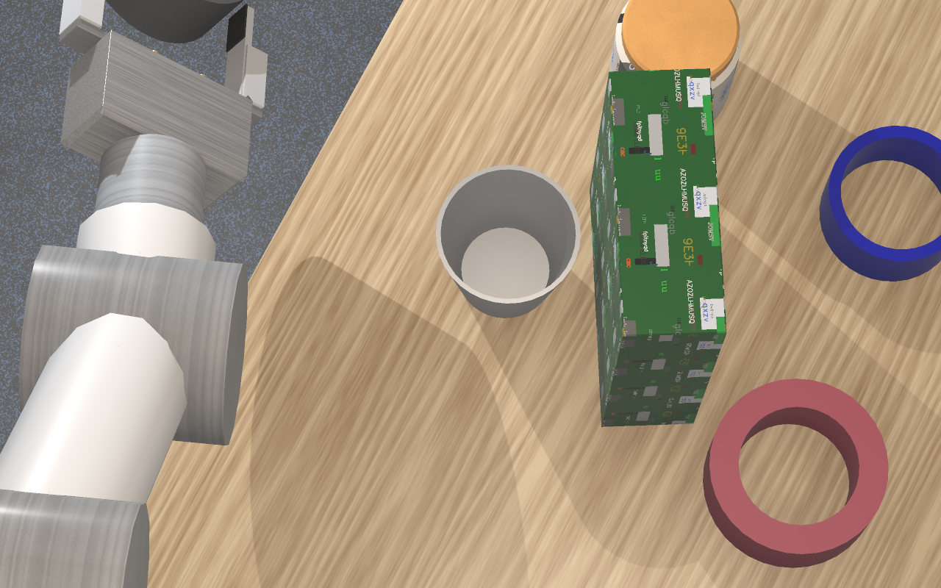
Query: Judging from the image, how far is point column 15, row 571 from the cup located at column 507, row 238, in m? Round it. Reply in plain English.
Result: Taking depth into account, point column 15, row 571 and the cup located at column 507, row 238 are 0.6 m apart.
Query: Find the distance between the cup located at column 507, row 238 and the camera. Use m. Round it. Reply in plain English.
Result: From the look of it, the cup located at column 507, row 238 is 1.9 m from the camera.
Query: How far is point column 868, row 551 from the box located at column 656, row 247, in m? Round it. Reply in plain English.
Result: Measured point to point, point column 868, row 551 and the box located at column 656, row 247 are 0.3 m apart.
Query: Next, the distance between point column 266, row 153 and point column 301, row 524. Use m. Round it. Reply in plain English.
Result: The distance of point column 266, row 153 from point column 301, row 524 is about 1.0 m.
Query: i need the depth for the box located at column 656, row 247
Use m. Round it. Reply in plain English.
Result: Relative to the camera, the box located at column 656, row 247 sits at a depth of 1.7 m.
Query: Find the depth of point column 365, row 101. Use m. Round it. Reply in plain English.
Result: The camera is separated from point column 365, row 101 by 2.0 m.
